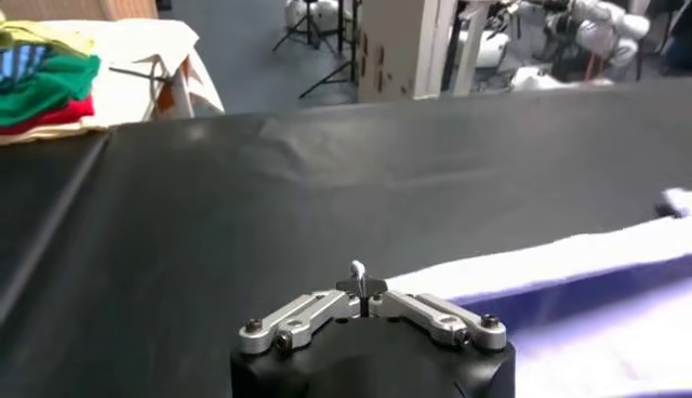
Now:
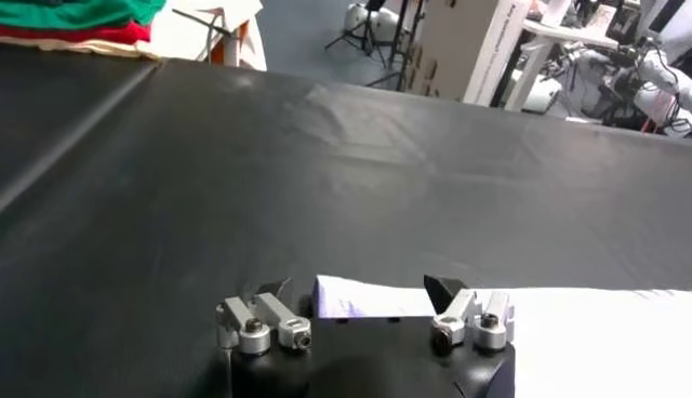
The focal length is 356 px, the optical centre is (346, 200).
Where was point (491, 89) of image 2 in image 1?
[440, 62]
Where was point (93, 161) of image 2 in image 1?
[70, 259]
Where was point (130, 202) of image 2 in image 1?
[115, 293]
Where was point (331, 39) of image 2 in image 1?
[276, 40]
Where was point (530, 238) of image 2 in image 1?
[491, 228]
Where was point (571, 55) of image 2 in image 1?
[509, 9]
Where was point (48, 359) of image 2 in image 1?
out of view
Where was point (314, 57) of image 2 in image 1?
[263, 63]
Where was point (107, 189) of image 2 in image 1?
[90, 285]
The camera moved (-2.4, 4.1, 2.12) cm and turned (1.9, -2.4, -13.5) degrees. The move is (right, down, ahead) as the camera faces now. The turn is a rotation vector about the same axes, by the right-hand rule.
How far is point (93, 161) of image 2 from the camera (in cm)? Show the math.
Match in image 1: (70, 259)
Lens distortion: small
Corrected for the turn = (70, 259) rotated by (-1.9, 2.4, 13.5) degrees = (85, 206)
Disparity in y = 206 - 161 = 45 px
Pixels from centre = 206 - 200 = 6 px
Depth = (focal length * move down - pixels from centre * move ahead) / disparity = (356 * 4.1 - 6 * 2.12) / 45 = (1459.6 - 12.72) / 45 = 1446.88 / 45 = 32.2 cm
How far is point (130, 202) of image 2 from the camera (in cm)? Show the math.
Match in image 1: (115, 293)
Lens distortion: small
Corrected for the turn = (115, 293) rotated by (-1.9, 2.4, 13.5) degrees = (118, 249)
Disparity in y = 249 - 202 = 47 px
Pixels from centre = 249 - 200 = 49 px
Depth = (focal length * move down - pixels from centre * move ahead) / disparity = (356 * 4.1 - 49 * 2.12) / 47 = (1459.6 - 103.88) / 47 = 1355.72 / 47 = 28.8 cm
